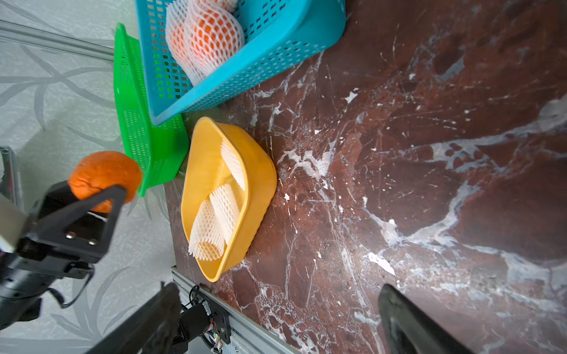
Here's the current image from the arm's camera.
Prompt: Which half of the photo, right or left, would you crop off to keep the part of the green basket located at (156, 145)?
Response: right

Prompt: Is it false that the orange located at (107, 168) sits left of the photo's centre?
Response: no

